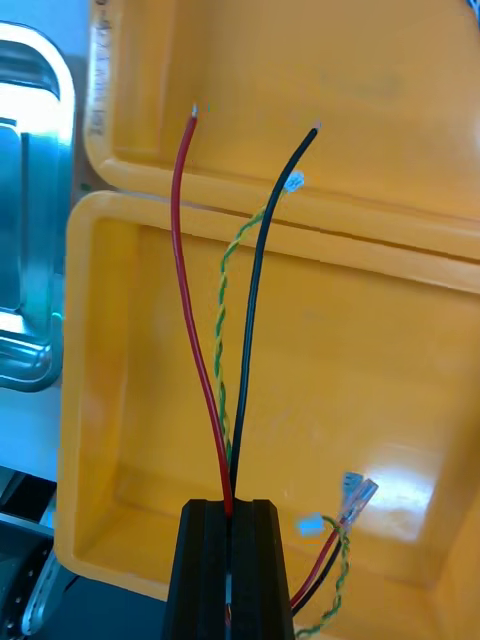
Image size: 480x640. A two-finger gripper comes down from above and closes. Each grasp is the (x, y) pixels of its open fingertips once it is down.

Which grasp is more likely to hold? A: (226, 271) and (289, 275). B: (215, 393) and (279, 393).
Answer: A

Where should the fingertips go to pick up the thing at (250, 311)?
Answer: [[239, 247], [284, 258]]

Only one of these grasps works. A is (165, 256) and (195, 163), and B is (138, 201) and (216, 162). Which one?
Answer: B

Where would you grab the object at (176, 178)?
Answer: [[156, 204], [202, 207]]

